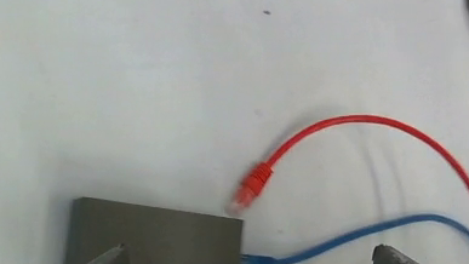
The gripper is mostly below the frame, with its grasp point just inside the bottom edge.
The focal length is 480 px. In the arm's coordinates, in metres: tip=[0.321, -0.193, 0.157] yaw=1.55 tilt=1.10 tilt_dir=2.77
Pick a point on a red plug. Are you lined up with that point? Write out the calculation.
Red plug: pixel (250, 188)
Where the gripper would land if it went straight down: (110, 256)
Offset right in the image ~ 0.092 m
Offset up in the image ~ 0.045 m
Image right, in the arm's axes = (cos(yaw), sin(yaw)) = (cos(1.55), sin(1.55)) = (0.021, 1.000)
Image up, in the arm's axes = (-sin(yaw), cos(yaw)) = (-1.000, 0.021)
Move = offset right * image right + offset up * image up = 0.092 * (0.021, 1.000) + 0.045 * (-1.000, 0.021) = (-0.043, 0.093) m
Goal = tip + move = (0.321, -0.193) + (-0.043, 0.093) = (0.278, -0.100) m
Distance to move = sqrt((-0.043)**2 + 0.093**2) = 0.102 m
Lined up (within 0.02 m)? 0.102 >= 0.02, so no
